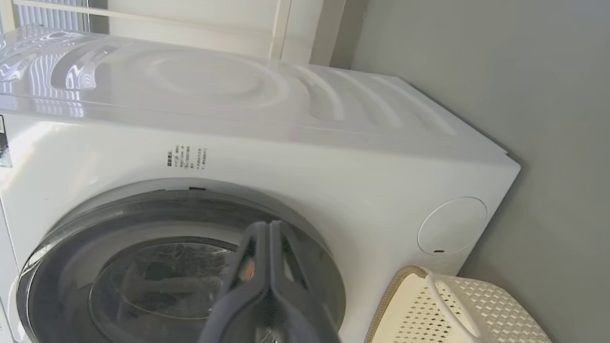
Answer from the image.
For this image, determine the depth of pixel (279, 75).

It's about 0.619 m away.

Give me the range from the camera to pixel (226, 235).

0.421 m or so.

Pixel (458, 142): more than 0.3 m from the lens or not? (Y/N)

Y

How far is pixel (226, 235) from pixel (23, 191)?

0.241 m or so.

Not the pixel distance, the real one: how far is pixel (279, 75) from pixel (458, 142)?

Straight line: 0.294 m.

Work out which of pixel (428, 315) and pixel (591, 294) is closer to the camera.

The nearer one is pixel (591, 294).

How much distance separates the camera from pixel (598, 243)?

Its depth is about 0.414 m.

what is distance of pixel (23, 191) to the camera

0.383 m.

